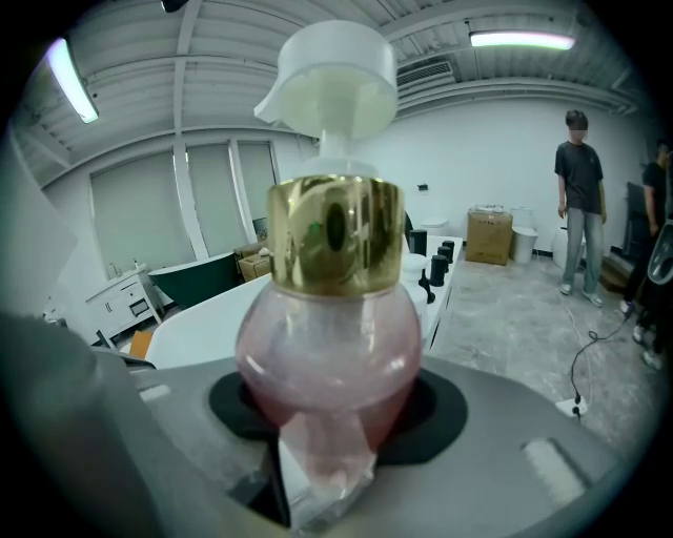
Taking the point at 201,264 as the reference, the point at 225,148 is farther away by 1.4 ft.
Taking the point at 463,148 as the reference, the point at 238,141 is farther away by 1.4 ft.
Taking the point at 304,212 as the reference, the point at 360,148 is farther away by 9.9 ft.
Along the camera's viewing axis, the point at 209,262 is 6.0 ft out.
The 3D distance between the point at 304,212 and the point at 225,148 comes to 12.3 ft.
